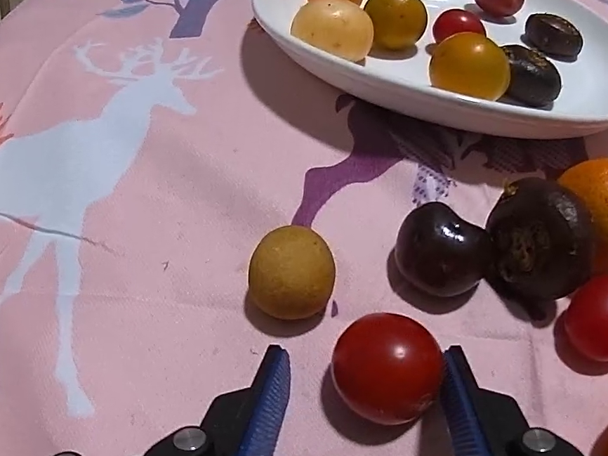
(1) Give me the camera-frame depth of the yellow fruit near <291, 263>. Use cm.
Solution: 12.4 centimetres
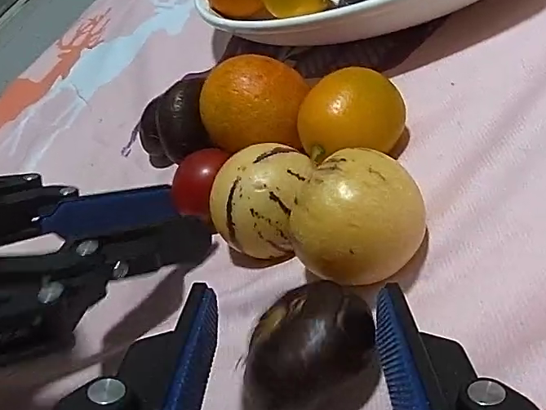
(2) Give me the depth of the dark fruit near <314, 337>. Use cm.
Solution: 11.7 centimetres
